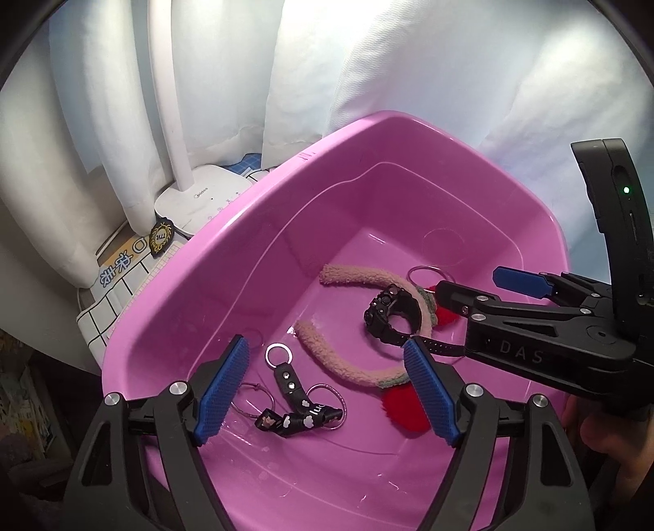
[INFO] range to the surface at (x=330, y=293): 312 millimetres
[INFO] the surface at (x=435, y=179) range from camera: 266 millimetres
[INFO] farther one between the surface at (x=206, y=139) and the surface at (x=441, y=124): The surface at (x=206, y=139)
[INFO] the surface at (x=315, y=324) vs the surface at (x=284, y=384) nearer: The surface at (x=284, y=384)
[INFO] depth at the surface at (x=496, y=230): 258 millimetres
